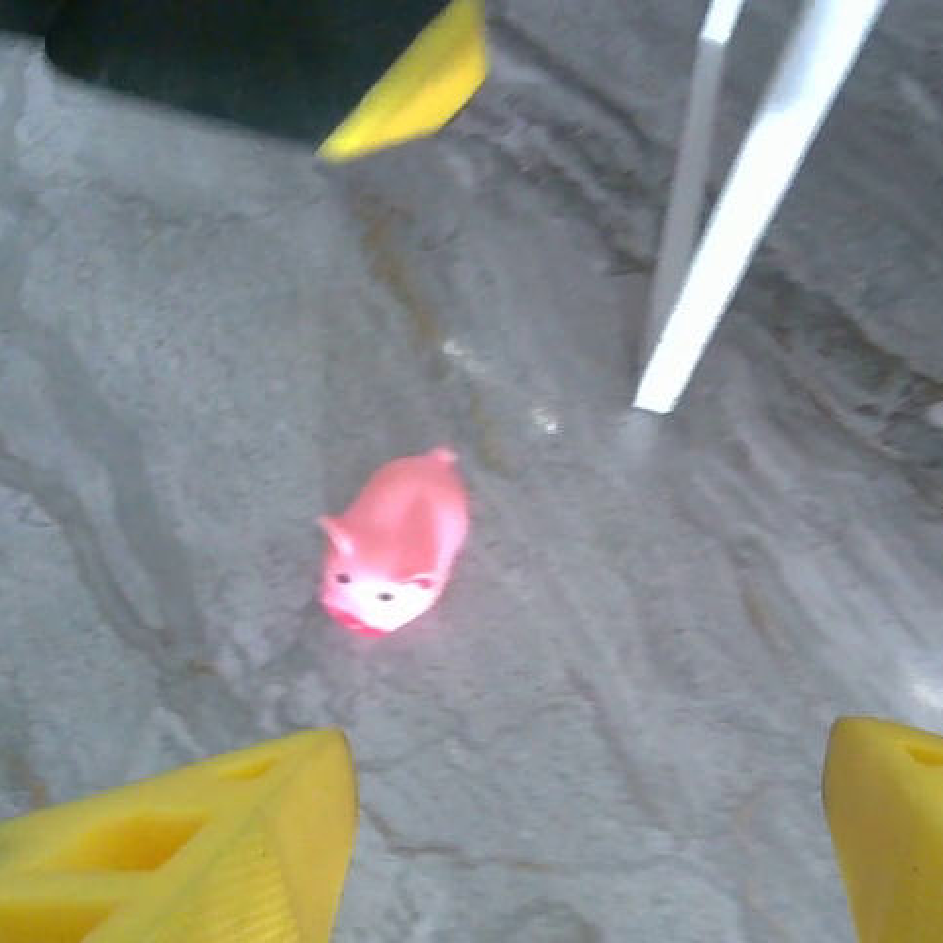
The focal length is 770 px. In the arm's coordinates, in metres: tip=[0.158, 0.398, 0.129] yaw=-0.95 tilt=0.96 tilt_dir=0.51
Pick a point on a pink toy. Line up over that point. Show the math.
Pink toy: pixel (397, 539)
Going straight down, the gripper lands at: (518, 831)
Offset right in the picture ≈ -0.033 m
Offset up in the picture ≈ 0.063 m
Picture right, in the arm's axes = (cos(yaw), sin(yaw)) = (cos(-0.95), sin(-0.95)) = (0.582, -0.813)
Picture up, in the arm's axes = (-sin(yaw), cos(yaw)) = (0.813, 0.582)
Move = offset right * picture right + offset up * picture up = -0.033 * (0.582, -0.813) + 0.063 * (0.813, 0.582) = (0.032, 0.063) m
New position = tip + move = (0.158, 0.398) + (0.032, 0.063) = (0.190, 0.461) m
Distance to move = sqrt(0.032^2 + 0.063^2) = 0.071 m
Lined up before moving (within 0.02 m)? 0.071 >= 0.02, so no
